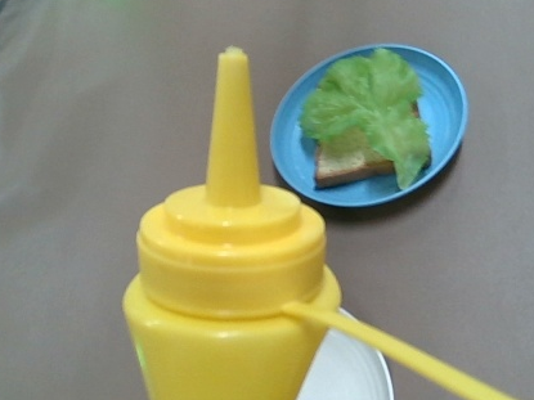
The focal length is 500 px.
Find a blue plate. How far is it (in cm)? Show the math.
Position in the image: (444, 103)
Edges: (273, 157), (465, 93)
Size in the image = √((465 - 273)² + (157 - 93)²) = 202 px
Actual size ≈ 19.1 cm
Distance from the camera = focal length × actual size / size in the image = 500 × 19.1 / 202 = 47.3 cm
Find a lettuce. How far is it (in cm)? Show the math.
Position in the image: (367, 94)
Edges: (322, 78), (428, 137)
Size in the image = √((428 - 322)² + (137 - 78)²) = 121 px
Actual size ≈ 12.3 cm
Distance from the camera = focal length × actual size / size in the image = 500 × 12.3 / 121 = 50.8 cm
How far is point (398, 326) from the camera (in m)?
0.427
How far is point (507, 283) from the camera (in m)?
0.409
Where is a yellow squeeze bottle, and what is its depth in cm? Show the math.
Position in the image: (232, 248)
Edges: (139, 273), (318, 343)
Size in the image = √((318 - 139)² + (343 - 273)²) = 192 px
Actual size ≈ 3.9 cm
Distance from the camera = focal length × actual size / size in the image = 500 × 3.9 / 192 = 10.2 cm
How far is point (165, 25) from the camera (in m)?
0.681
